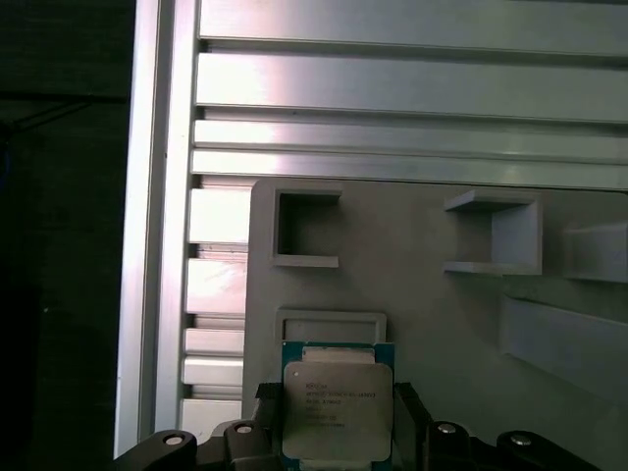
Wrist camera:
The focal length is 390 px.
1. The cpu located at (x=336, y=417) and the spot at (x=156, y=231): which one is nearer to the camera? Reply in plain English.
The cpu located at (x=336, y=417) is nearer.
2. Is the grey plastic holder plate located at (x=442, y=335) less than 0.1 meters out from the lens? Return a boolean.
false
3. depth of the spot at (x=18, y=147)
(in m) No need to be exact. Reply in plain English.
It's 1.05 meters away.
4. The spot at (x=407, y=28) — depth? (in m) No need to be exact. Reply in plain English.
Looks like 0.23 meters.
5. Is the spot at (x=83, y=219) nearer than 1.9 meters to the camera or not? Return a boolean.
true
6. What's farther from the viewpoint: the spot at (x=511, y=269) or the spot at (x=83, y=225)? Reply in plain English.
The spot at (x=83, y=225).
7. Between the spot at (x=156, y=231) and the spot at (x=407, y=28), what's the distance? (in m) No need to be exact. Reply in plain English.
Around 0.19 meters, point to point.
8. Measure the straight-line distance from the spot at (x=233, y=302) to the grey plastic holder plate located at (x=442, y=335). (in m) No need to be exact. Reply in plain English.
0.12 meters or so.
